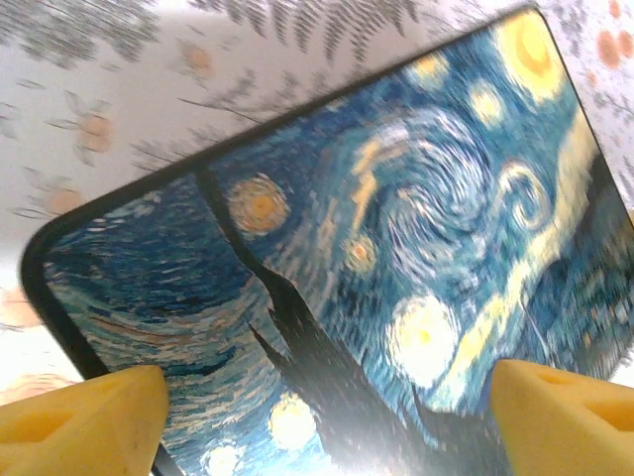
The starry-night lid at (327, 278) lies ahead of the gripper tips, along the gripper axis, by 0.03 m.
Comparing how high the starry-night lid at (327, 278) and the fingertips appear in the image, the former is higher.
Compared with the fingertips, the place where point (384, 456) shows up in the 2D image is lower.
